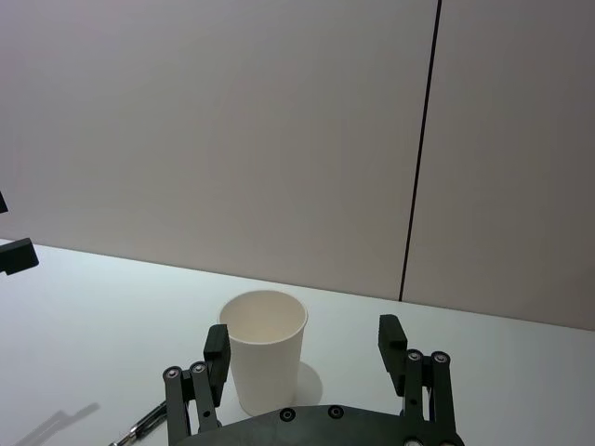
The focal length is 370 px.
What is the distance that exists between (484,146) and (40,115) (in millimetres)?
680

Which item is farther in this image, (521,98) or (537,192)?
(537,192)

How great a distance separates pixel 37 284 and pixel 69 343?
0.175m

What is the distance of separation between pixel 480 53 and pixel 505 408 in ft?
1.319

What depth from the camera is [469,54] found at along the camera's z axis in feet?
1.362

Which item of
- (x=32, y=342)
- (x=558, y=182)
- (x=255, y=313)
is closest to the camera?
(x=255, y=313)

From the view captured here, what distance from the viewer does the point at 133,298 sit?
0.574m

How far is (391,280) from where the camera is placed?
558 mm

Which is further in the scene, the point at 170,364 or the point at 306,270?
the point at 306,270

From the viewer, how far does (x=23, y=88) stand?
59.0 cm

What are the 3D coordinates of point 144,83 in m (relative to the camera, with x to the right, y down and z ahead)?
(-0.223, -0.208, 0.539)

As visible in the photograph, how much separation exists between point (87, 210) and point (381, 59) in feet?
1.831

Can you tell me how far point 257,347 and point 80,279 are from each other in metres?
0.431

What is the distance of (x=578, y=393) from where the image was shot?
0.425 metres

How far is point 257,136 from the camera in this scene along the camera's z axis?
20.82 inches

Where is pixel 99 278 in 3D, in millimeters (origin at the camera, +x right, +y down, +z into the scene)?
(-330, 93, 615)

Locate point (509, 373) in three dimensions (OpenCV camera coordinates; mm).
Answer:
(265, 186, 448)

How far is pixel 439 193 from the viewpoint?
0.487 metres

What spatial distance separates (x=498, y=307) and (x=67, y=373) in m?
0.580

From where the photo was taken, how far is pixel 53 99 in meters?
0.585

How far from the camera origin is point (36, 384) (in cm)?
42.7

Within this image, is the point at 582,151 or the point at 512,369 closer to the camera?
the point at 582,151

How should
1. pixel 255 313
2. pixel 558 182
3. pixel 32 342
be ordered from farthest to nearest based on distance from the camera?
pixel 32 342
pixel 558 182
pixel 255 313
